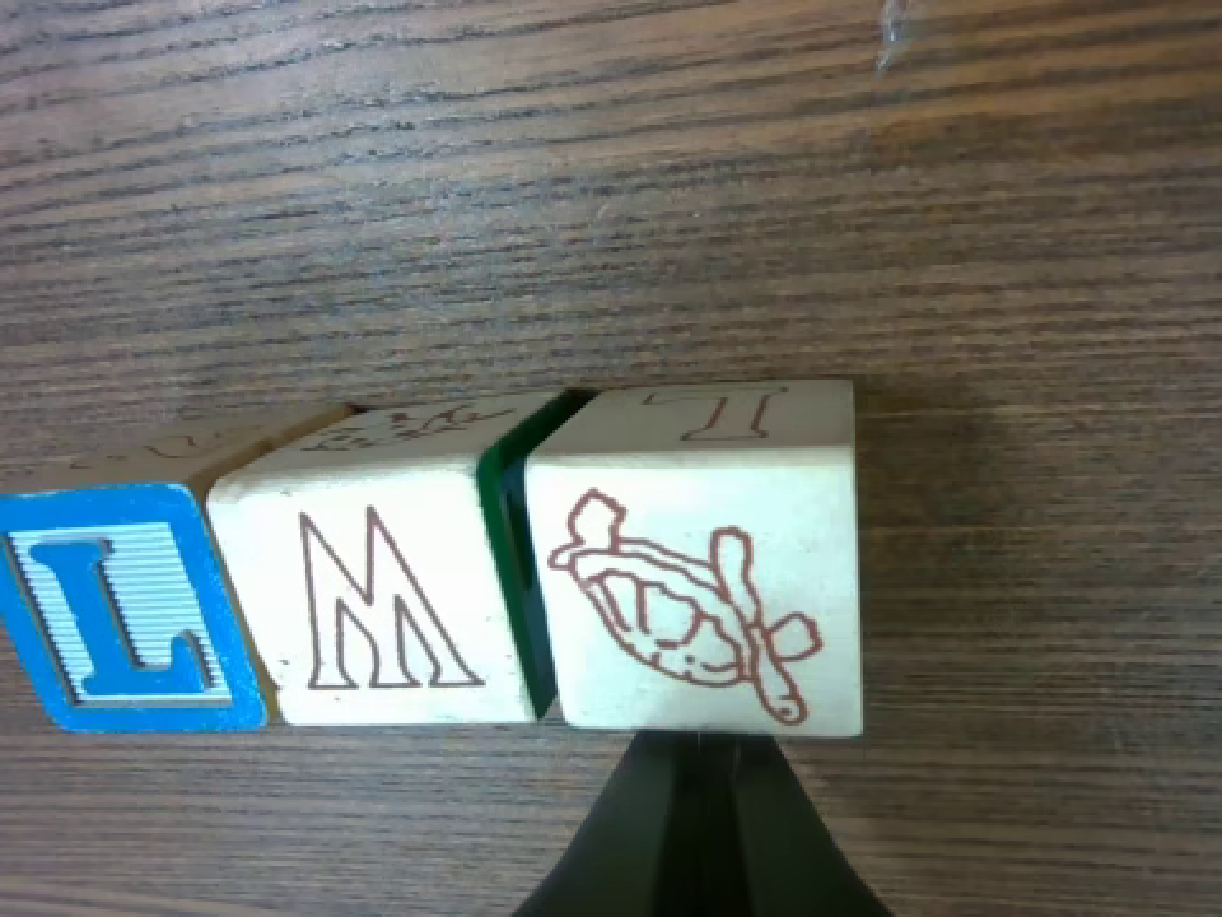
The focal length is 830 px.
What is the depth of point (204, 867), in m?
0.144
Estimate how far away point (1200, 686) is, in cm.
10.1
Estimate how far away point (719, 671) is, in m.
0.078
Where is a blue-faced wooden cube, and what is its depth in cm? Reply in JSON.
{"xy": [92, 546], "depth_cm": 8.5}
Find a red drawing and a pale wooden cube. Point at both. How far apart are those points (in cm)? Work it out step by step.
Red drawing: pixel (675, 602), depth ≈ 7.6 cm
Pale wooden cube: pixel (693, 475), depth ≈ 7.1 cm
Gap across the image ≈ 1.2 cm
Depth gap = 7.6 − 7.1 = 0.5 cm
Straight-line distance = √(gap across the image² + depth gap²) = √(1.2² + 0.5²) = 1.3 cm
